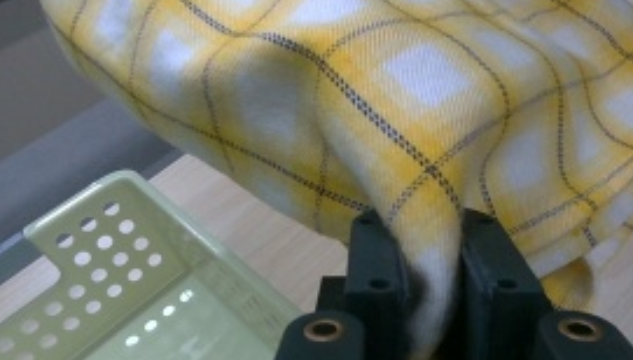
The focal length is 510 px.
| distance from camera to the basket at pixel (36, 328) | 30.9 cm |
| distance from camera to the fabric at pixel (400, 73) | 8.8 cm |
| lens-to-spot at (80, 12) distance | 13.7 cm |
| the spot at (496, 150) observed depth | 9.4 cm |
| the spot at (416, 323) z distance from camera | 8.4 cm |
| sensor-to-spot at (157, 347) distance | 31.3 cm |
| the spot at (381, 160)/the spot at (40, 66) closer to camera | the spot at (381, 160) |
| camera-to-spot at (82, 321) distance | 32.4 cm |
